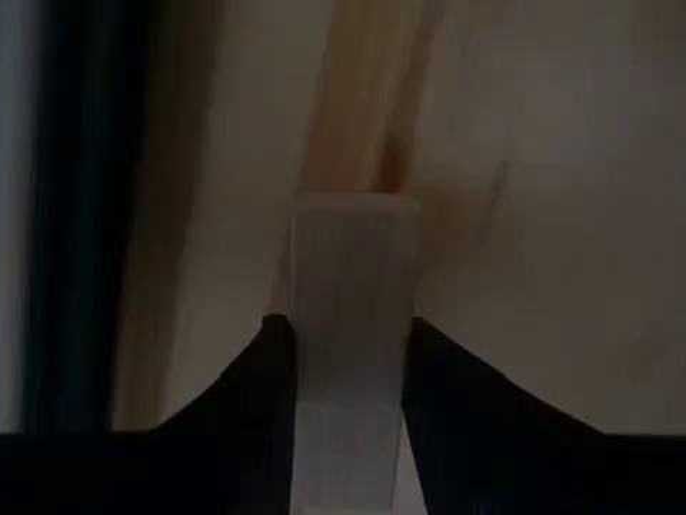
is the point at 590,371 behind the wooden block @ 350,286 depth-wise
Yes

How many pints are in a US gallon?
There are eight pints in a US gallon.

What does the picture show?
A pale, wooden-looking block sits between two black gripper fingers, over a wood-grained surface in dim light.

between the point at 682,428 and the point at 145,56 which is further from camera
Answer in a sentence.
From the camera's viewpoint, the farther of the point at 682,428 and the point at 145,56 is the point at 682,428.

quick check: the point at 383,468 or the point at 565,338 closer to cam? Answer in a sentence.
For the point at 383,468 versus the point at 565,338, closer to the camera is the point at 383,468.

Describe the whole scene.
The view is dark and a little blurry, looking at a light wood surface with brown grain streaks. Two black gripper fingers come in from the bottom, with a pale rectangular block between them. A dark band runs up the left side.

